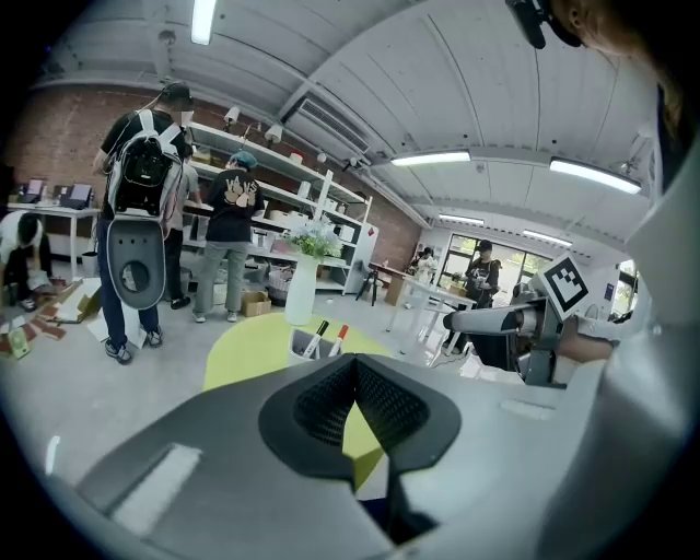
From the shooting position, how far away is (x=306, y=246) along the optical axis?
1.441ft

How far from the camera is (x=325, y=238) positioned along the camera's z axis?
425 mm

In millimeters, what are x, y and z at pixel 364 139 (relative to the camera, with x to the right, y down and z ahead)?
(191, -2256, 2212)

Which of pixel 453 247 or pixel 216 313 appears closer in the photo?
pixel 216 313

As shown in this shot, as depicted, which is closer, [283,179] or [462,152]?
[462,152]

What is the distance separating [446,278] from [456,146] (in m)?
4.20

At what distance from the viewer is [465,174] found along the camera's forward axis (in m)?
2.28

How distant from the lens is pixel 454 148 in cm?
175.9

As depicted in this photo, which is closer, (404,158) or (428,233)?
(404,158)

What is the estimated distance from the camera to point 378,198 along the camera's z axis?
372.5 cm

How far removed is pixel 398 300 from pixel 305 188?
1.94 meters

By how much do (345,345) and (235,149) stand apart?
2429 mm

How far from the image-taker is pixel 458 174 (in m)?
2.37

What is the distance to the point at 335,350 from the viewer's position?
346 mm

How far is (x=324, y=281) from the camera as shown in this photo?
3037mm

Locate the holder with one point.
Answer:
[311, 345]

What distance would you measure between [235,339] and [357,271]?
2862 millimetres

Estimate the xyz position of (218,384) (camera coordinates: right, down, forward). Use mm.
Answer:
(-236, 187, 210)
